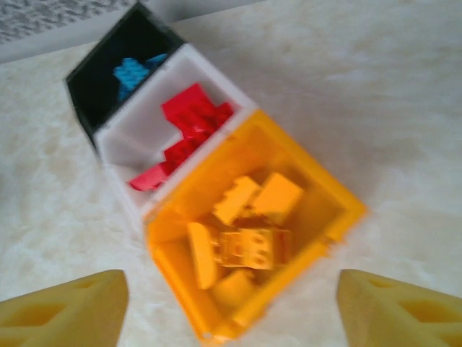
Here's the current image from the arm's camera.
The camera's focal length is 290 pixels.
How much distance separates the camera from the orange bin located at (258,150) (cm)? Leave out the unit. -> 27.1
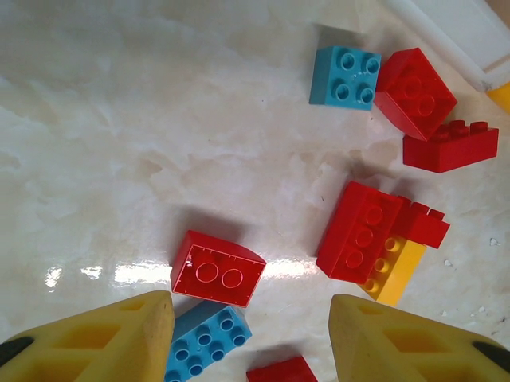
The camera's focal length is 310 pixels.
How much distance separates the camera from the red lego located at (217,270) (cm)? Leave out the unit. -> 18.1
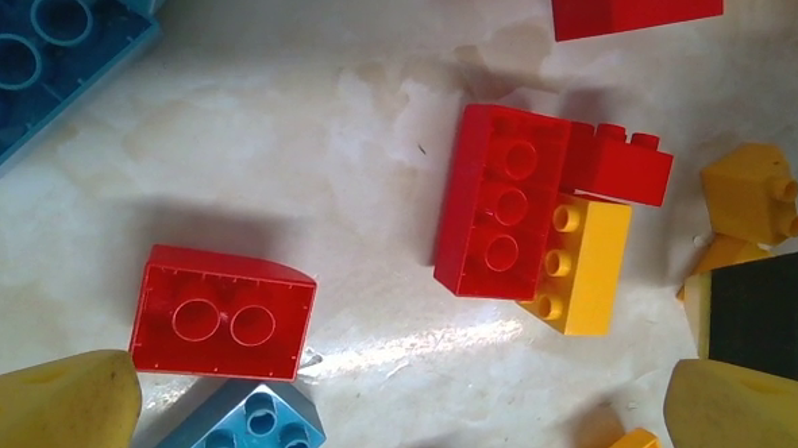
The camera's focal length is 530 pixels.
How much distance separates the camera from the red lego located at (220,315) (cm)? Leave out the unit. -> 15.4
